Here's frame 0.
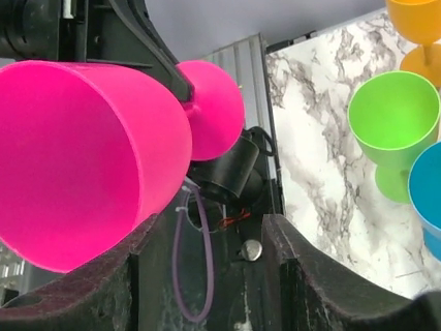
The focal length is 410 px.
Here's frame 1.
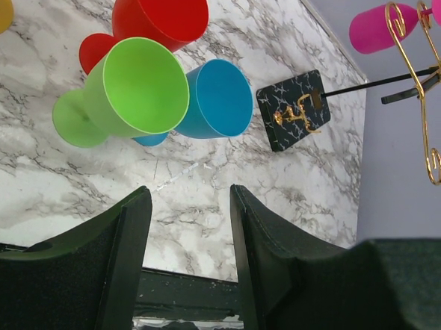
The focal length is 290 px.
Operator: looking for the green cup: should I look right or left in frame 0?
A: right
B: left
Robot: A
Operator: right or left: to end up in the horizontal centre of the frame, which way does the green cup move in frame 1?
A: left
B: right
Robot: B
